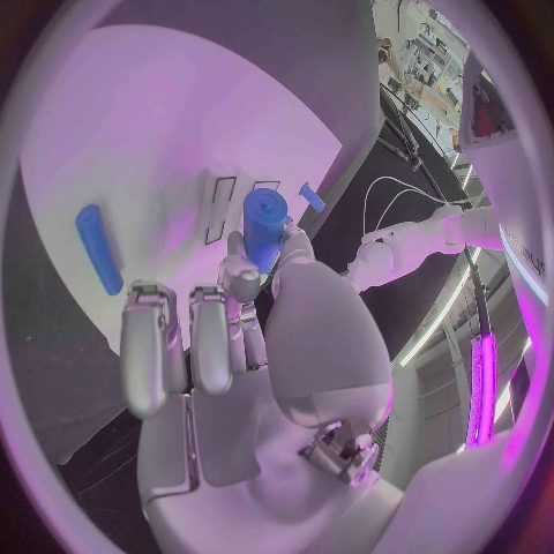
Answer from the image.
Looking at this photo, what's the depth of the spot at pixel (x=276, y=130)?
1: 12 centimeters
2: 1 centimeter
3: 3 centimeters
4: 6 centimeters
1
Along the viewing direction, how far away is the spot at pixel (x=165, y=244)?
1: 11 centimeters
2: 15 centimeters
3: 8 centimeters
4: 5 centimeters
1
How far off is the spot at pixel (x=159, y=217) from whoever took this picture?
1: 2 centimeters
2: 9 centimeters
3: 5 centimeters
2
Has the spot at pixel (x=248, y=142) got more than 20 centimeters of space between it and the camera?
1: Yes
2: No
2
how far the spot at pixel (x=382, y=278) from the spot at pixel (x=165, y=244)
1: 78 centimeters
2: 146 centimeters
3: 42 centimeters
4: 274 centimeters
3
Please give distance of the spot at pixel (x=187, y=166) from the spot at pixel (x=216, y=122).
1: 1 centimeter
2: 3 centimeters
2
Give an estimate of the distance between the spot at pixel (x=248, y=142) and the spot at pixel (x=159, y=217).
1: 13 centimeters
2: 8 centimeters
2
